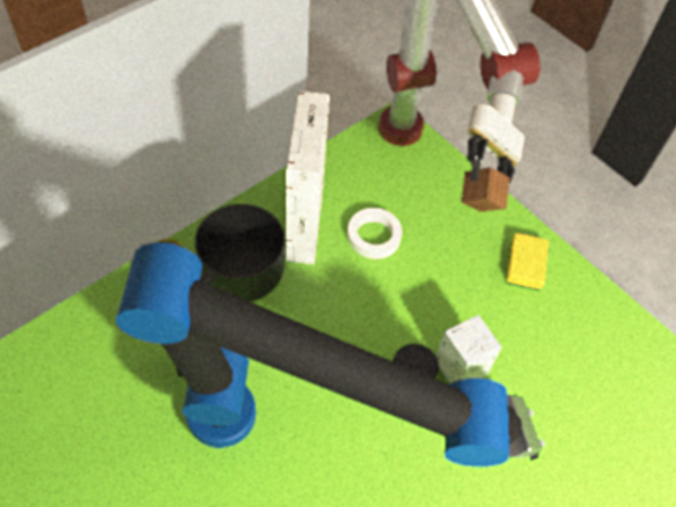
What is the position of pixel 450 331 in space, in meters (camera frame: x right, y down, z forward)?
(0.196, 0.136, 1.345)

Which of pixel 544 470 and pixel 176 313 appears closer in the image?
pixel 176 313

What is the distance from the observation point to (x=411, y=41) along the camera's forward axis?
1.505m

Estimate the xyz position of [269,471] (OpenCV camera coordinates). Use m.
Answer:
(-0.116, 0.370, 1.308)

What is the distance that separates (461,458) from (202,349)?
40.2cm

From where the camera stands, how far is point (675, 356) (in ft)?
4.838

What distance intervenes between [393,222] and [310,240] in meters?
0.201

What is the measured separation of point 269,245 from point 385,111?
427mm

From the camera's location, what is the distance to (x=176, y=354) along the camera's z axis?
1.082 meters

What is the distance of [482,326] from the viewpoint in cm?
135.4

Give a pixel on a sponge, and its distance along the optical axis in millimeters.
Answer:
[526, 261], 1536 millimeters

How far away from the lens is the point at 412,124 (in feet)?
5.602

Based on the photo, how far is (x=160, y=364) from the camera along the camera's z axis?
4.606 ft

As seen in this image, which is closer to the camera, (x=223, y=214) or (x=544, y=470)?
(x=544, y=470)

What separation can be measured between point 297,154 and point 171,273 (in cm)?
41.9

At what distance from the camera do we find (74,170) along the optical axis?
68.73 inches

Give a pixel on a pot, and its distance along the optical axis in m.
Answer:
(241, 250), 1.545 m

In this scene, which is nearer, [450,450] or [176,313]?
[176,313]

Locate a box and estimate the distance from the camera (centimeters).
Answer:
[468,351], 132.6 centimeters

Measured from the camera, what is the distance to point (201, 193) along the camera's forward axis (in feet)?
7.044
